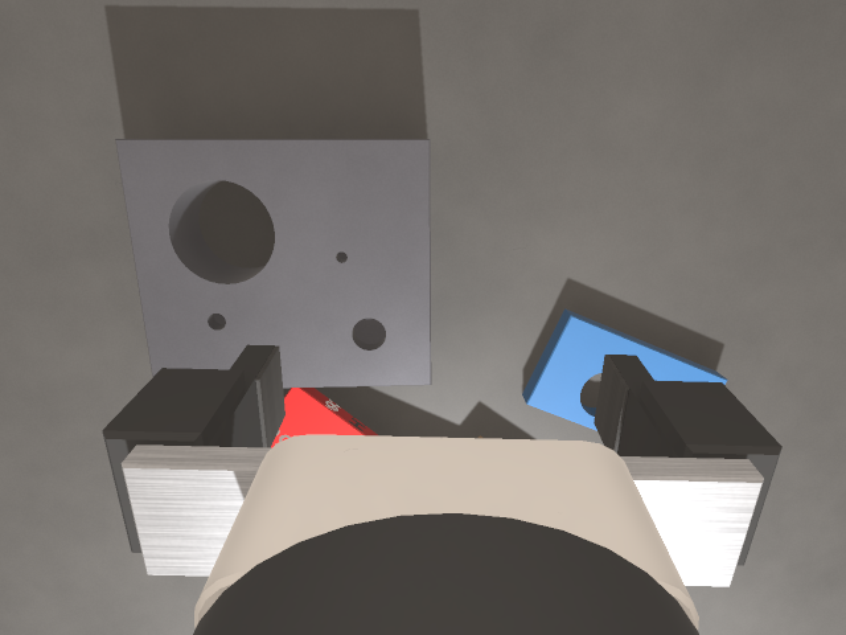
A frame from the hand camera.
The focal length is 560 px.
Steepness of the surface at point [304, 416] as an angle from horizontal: 10 deg
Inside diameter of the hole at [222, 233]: 3.8 centimeters
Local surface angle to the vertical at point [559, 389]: 90 deg
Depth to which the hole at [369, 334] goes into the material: 0.8 centimeters
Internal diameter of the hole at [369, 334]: 1.3 centimeters
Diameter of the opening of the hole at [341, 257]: 0.4 centimeters
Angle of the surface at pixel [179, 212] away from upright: 0 deg
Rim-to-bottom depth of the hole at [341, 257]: 0.7 centimeters
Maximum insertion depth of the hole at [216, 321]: 0.7 centimeters
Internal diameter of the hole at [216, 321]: 0.7 centimeters
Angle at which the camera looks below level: 74 deg
